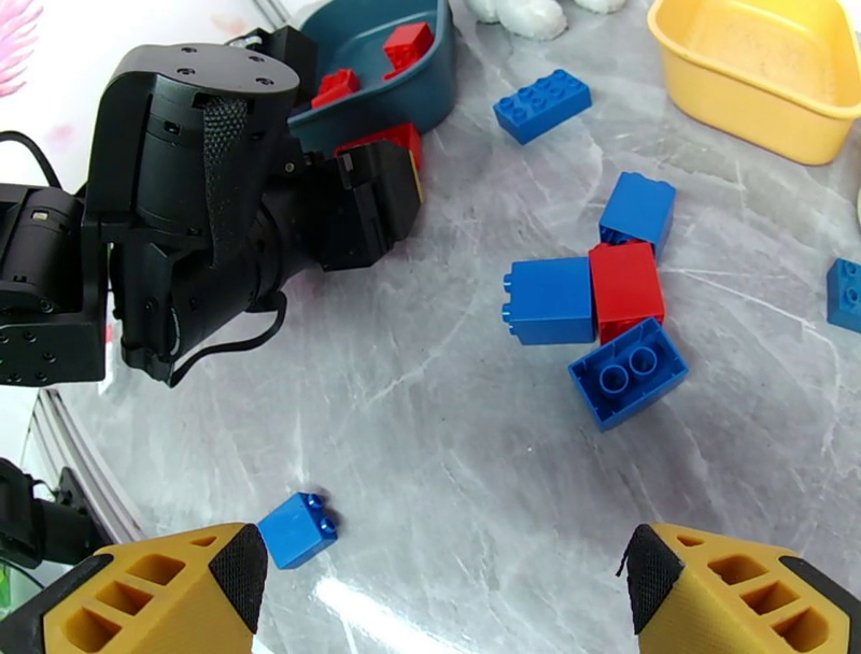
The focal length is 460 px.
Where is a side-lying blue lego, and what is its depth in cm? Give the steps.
Location: (549, 300)
Endpoints: (502, 306), (592, 299)
Size in the image = √((592 - 502)² + (306 - 299)²) = 90 px
Real size ≈ 4.3 cm
Depth = focal length × real size / size in the image = 460 × 4.3 / 90 = 22.0 cm
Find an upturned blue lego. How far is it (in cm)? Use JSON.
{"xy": [627, 371], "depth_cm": 19.4}
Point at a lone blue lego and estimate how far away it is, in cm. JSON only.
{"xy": [300, 529], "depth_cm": 22.0}
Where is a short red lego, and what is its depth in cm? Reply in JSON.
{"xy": [625, 282], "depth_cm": 19.5}
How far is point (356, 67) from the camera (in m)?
0.404
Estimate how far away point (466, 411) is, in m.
0.232
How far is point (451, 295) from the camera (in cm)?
26.1
